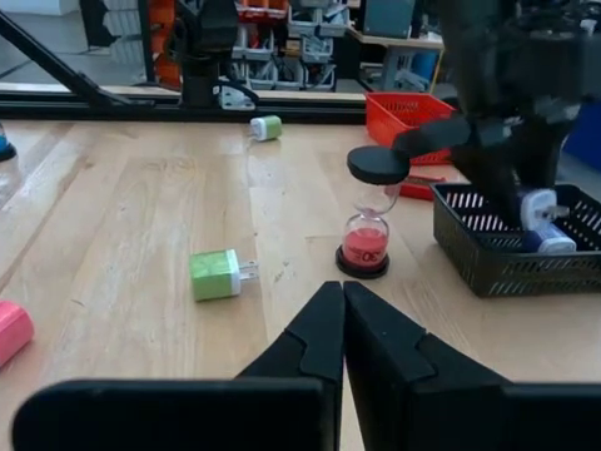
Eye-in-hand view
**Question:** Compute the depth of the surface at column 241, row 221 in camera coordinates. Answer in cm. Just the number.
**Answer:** 39.0

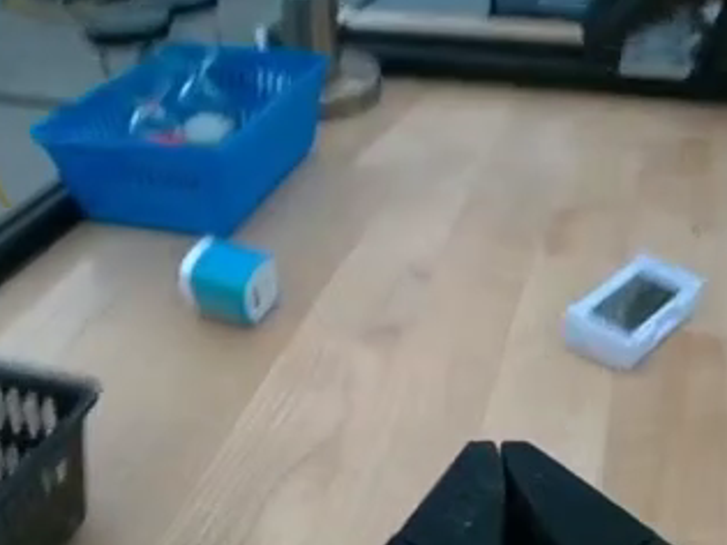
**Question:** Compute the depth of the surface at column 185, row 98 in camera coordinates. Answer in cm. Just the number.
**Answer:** 48.2

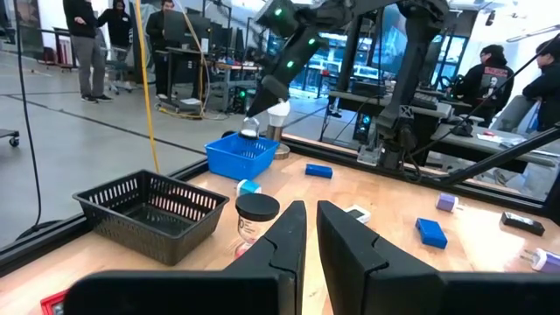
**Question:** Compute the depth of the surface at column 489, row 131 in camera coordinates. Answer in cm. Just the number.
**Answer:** 117.3

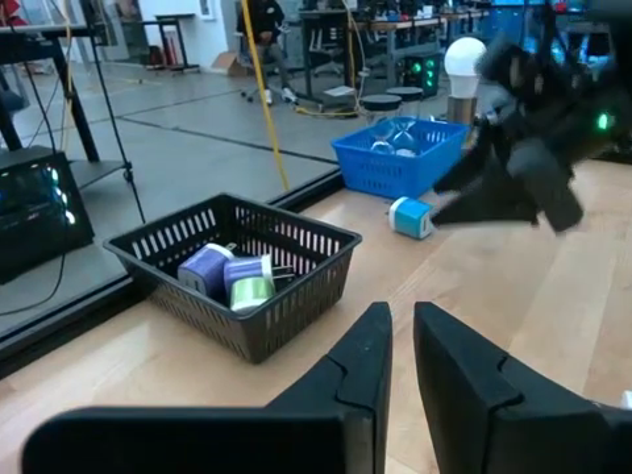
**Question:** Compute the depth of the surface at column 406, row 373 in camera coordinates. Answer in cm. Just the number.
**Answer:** 25.0

